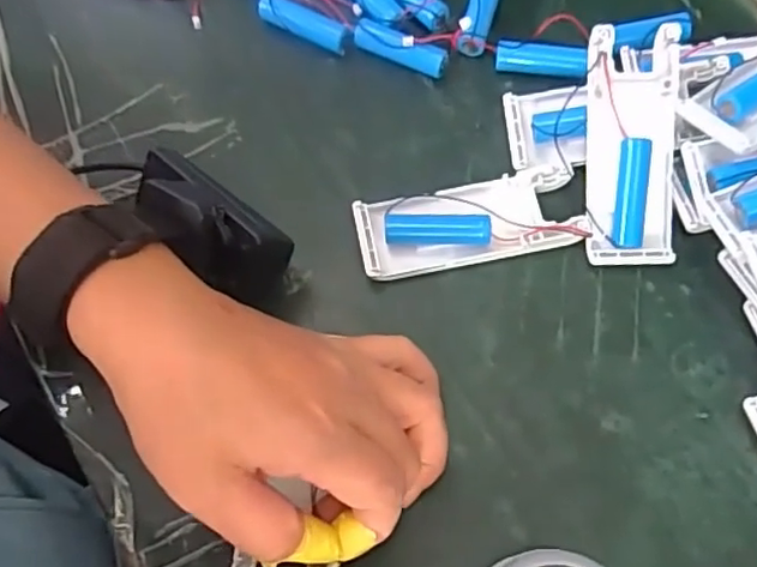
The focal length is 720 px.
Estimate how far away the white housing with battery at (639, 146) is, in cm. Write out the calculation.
Endpoints: (610, 25), (604, 267)
Actual size ≈ 11.1 cm
Apparent size = √((610 - 604)² + (267 - 25)²) = 242 px
Depth = focal length × actual size / apparent size = 720 × 11.1 / 242 = 33.0 cm
